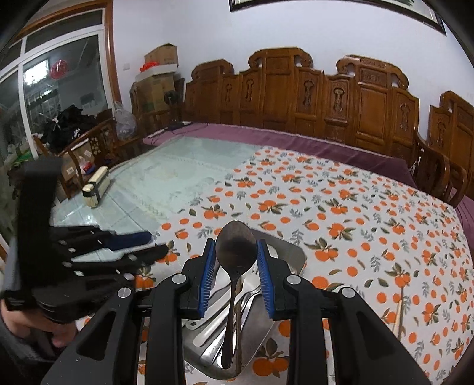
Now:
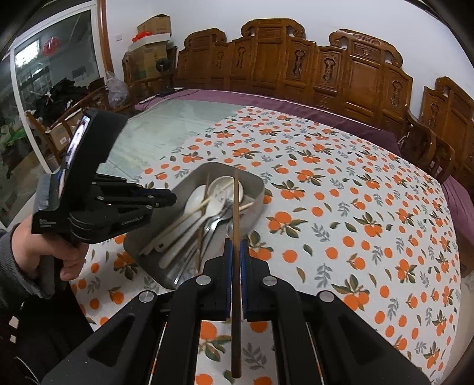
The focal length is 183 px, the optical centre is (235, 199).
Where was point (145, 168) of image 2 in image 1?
[161, 222]
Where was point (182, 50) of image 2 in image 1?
[189, 82]
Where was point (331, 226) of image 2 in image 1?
[365, 284]
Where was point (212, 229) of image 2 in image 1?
[248, 304]
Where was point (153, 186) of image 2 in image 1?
[173, 246]
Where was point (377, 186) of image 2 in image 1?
[403, 230]
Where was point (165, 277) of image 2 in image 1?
[202, 354]
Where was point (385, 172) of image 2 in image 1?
[408, 212]
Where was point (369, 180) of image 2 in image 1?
[395, 225]
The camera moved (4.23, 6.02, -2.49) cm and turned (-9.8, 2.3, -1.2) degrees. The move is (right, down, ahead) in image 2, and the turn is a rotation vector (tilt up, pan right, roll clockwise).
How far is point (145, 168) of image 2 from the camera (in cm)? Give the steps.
In image 1: (161, 222)
Lens distortion: too large to triangulate
Estimated depth: about 42.2 cm
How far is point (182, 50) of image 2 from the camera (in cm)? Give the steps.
In image 1: (189, 82)
Lens distortion: too large to triangulate
Estimated depth: about 138.0 cm
